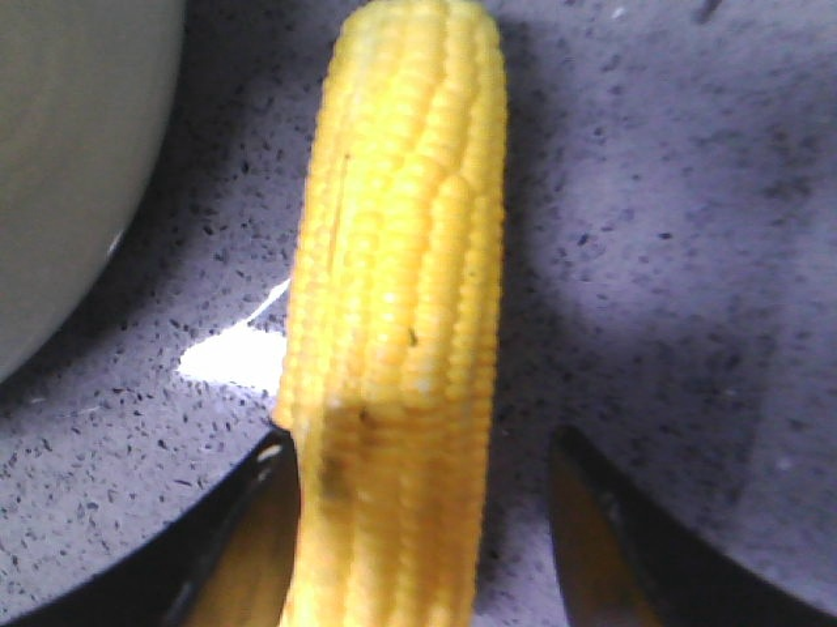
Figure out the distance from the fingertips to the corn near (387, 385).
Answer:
About 1.8 cm
